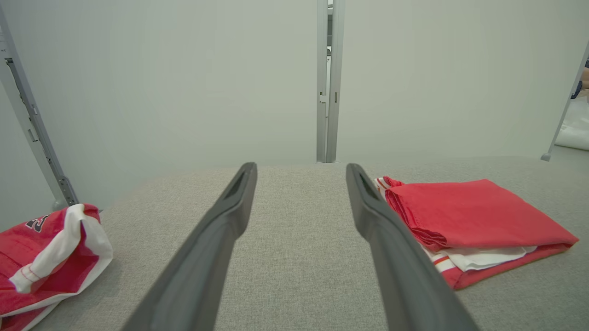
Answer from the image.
What depth does the camera see the spot at pixel (537,292) at? No need to be exact.
Answer:
9 in.
I'd like to know the distance between the spot at pixel (448,71) and the spot at pixel (537,292). No need to be exact.
Answer:
30 in.
Is the spot at pixel (250,113) out past 52 in from the camera? True or false?
Answer:
False.
Where along the depth axis is the spot at pixel (174,116), counting from the camera? No need to be exact.
Answer:
31 in.
the depth at the spot at pixel (276,177)? No need to be exact.
Answer:
19 in.
Estimate depth: the spot at pixel (412,80). No need to be exact.
Answer:
31 in.
